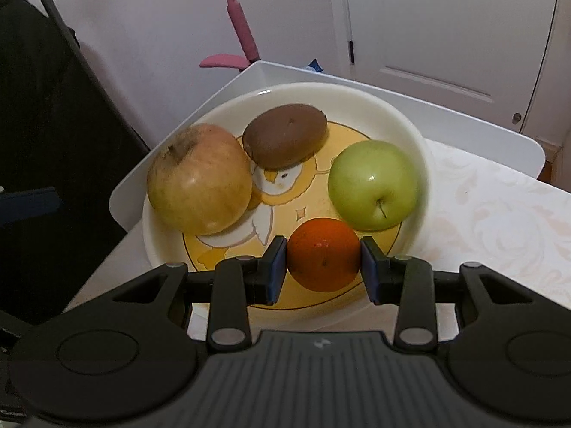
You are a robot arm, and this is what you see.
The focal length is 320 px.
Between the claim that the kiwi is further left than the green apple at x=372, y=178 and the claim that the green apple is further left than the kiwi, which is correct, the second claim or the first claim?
the first claim
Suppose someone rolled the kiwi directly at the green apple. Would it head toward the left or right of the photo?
right
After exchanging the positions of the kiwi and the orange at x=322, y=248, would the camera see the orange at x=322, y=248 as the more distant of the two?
yes
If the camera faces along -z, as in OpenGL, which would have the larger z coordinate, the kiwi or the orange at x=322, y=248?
the orange
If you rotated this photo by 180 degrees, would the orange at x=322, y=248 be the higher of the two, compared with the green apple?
yes
